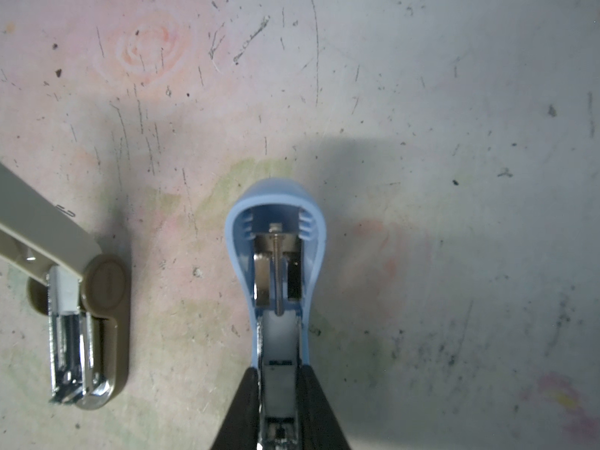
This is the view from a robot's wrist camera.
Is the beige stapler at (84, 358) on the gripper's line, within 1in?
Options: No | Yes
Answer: No
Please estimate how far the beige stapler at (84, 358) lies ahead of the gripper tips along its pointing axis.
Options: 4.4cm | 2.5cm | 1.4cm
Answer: 1.4cm
